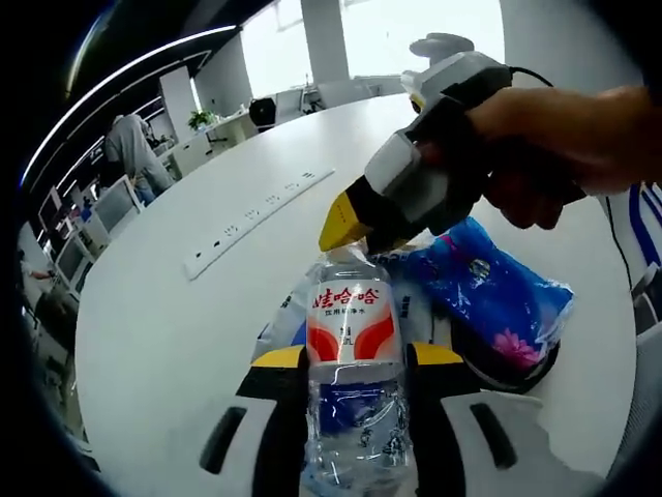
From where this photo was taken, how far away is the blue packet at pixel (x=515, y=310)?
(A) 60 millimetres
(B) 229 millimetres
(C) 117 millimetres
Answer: (C)
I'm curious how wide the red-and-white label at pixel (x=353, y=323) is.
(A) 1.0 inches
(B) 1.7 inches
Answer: (B)
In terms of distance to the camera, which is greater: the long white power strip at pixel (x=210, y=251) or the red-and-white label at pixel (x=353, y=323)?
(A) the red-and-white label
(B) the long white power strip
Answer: (B)
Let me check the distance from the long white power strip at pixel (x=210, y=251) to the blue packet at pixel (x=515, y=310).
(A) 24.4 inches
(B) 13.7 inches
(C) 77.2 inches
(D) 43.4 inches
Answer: (B)
